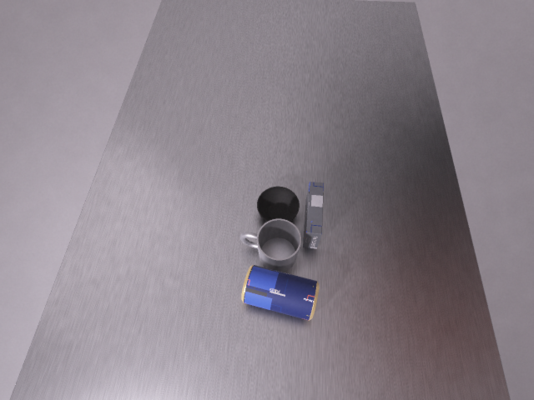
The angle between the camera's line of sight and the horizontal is 62°.
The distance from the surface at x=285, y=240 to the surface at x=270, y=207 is 0.077 metres.
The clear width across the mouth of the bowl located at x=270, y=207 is 0.081 metres.
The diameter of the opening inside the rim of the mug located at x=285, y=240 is 0.071 metres.
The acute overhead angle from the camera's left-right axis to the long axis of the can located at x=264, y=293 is 15°.
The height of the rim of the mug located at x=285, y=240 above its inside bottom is 0.077 metres.
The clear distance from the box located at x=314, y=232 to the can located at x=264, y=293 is 0.068 metres.
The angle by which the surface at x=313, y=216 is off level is 0°.
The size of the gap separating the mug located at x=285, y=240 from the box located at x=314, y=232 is 0.012 metres.
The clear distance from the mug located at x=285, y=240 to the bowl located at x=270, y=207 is 0.012 metres.
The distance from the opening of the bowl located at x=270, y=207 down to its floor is 0.029 metres.
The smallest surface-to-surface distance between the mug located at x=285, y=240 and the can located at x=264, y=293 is 0.006 metres.
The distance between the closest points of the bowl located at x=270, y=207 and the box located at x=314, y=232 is 0.014 metres.
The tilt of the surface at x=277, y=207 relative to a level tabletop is 2°.
